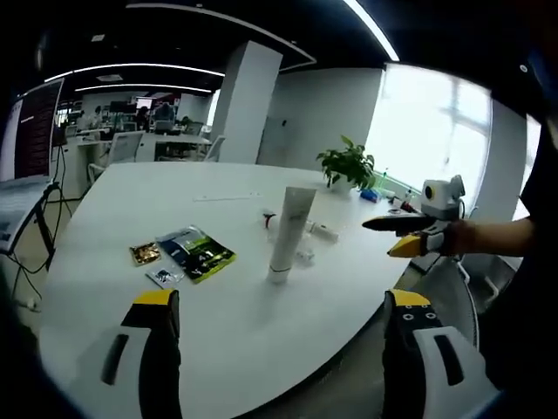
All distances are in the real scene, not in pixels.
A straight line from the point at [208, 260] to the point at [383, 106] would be 2.90 metres long.
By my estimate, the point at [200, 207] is 0.54 metres from the camera.
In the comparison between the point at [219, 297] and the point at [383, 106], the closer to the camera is the point at [219, 297].
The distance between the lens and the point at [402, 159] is 2.05 metres.
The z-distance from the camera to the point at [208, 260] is 0.34 metres.
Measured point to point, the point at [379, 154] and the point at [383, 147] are 0.13 metres apart.
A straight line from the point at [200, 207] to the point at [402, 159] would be 2.50 metres long.
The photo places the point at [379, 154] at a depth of 2.30 metres.
